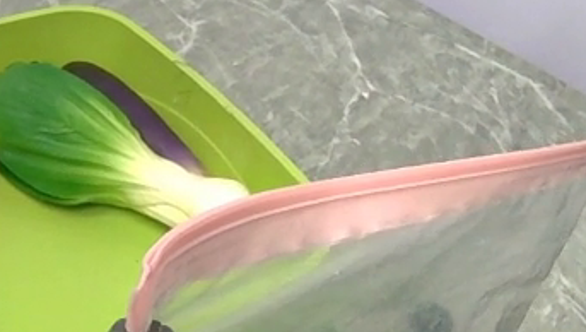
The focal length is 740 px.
**Question:** What's the distance between the tub at <2, 264> and the pink zipper at <378, 194>?
**Answer:** approximately 16.1 in

**Question:** Camera-wise, the tub at <2, 264> or the pink zipper at <378, 194>, which is closer?
**Answer:** the pink zipper

**Question:** From where this photo was taken, how far away is the surface at <217, 139>?
**Answer:** approximately 23.8 in

**Question:** Distance from camera to the surface at <433, 28> minus distance to the surface at <108, 105>: what is it?
**Answer:** approximately 11.8 in

**Question:** I want to know how far the surface at <294, 180> is from the camera.
**Answer:** approximately 21.4 in

**Question:** hey which is further back, the surface at <111, 319> or the surface at <448, 141>
**Answer:** the surface at <448, 141>

**Question:** How far from the camera would you say the surface at <40, 326> is?
**Answer:** approximately 19.5 in

